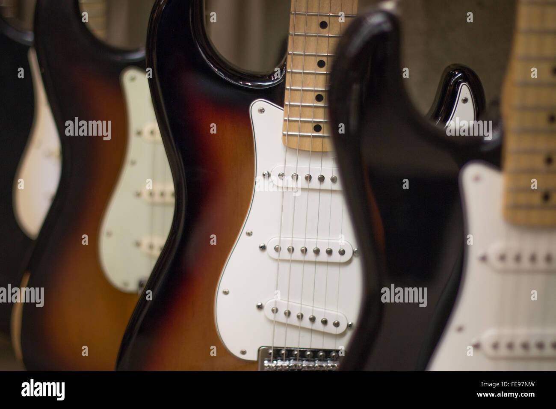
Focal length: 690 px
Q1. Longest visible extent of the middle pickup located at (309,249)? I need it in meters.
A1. 0.069 meters

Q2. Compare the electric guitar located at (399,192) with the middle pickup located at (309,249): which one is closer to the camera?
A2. The electric guitar

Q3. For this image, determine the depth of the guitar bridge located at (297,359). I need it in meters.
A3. 0.549 meters

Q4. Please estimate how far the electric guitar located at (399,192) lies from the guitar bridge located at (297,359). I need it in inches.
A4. 6.7 inches

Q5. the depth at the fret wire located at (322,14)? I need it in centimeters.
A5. 55.5 centimeters

